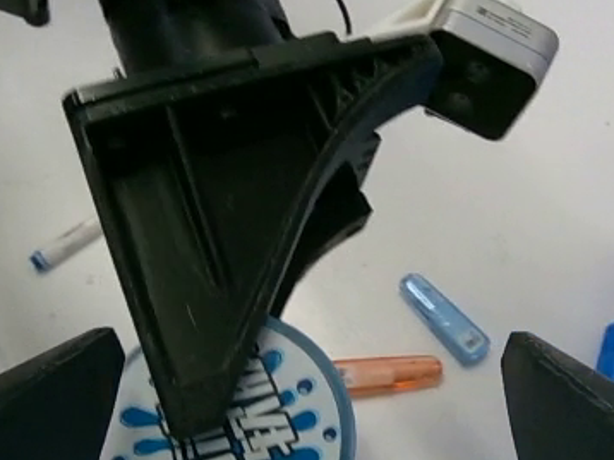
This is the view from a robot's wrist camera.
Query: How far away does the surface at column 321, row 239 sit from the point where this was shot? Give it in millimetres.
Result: 265 millimeters.
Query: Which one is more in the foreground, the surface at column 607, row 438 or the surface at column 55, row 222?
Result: The surface at column 607, row 438.
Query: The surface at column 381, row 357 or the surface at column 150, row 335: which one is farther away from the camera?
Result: The surface at column 381, row 357.
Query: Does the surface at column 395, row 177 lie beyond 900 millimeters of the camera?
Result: No.
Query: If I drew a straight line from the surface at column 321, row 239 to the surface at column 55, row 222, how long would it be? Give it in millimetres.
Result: 385 millimeters.
